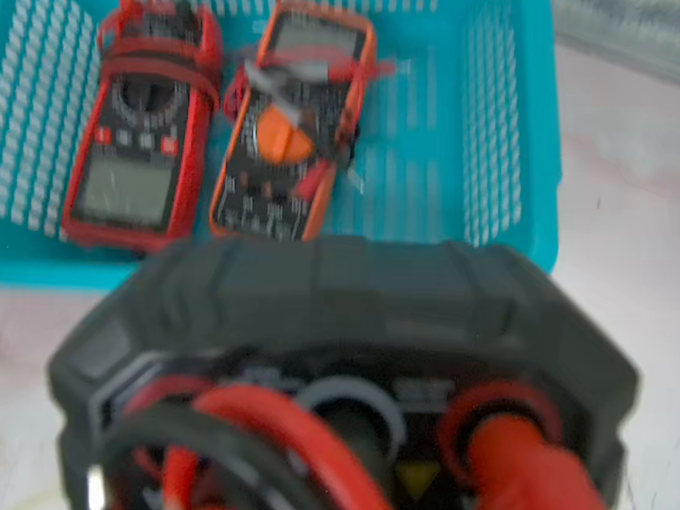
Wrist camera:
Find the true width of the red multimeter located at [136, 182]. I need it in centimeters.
8.0cm
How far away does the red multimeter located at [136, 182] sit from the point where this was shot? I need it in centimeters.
35.8cm
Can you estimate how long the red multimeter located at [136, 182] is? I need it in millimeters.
165mm
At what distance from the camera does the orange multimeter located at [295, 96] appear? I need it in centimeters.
36.4cm
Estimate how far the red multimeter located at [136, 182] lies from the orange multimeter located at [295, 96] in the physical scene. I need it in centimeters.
12.0cm
